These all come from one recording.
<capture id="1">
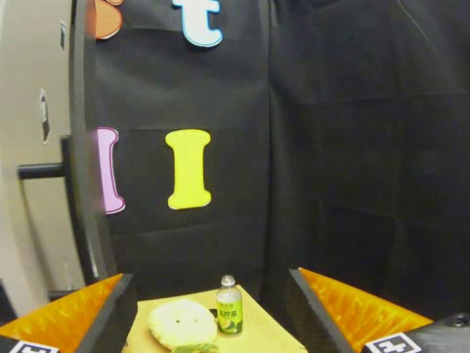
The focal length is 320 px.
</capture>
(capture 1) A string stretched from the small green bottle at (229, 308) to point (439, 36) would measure 90.0 cm.
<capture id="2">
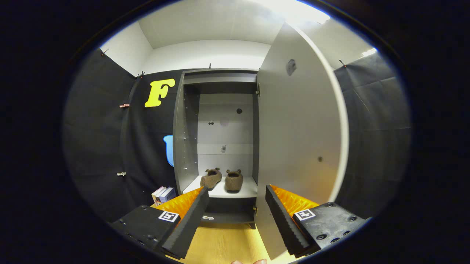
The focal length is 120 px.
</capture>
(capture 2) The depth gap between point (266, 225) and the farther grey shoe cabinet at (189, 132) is 28.6 cm.
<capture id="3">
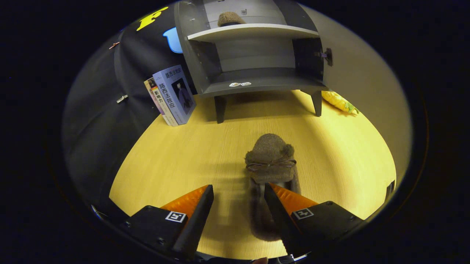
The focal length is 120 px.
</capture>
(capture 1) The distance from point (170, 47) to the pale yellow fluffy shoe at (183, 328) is 98.6 cm.
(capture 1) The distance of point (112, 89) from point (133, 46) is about 18.5 cm.
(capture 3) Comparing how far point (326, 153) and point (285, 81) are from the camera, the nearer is point (326, 153).
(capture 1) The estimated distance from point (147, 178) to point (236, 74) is 53.8 cm.
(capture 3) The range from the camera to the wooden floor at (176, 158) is 29.1 cm.
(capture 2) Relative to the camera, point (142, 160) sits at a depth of 73.1 cm.
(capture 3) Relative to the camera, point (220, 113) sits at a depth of 35.7 cm.
